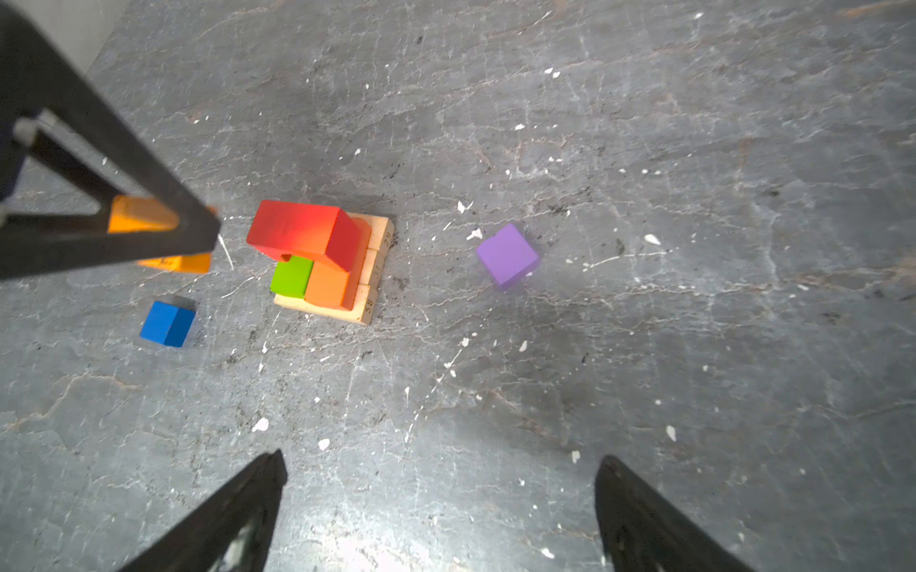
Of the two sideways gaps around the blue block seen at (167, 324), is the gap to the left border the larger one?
No.
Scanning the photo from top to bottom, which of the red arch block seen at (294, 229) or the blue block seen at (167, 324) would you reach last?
The blue block.
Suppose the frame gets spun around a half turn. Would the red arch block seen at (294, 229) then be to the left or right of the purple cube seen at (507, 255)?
Right.
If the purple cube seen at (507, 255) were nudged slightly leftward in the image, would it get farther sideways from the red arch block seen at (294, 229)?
No.
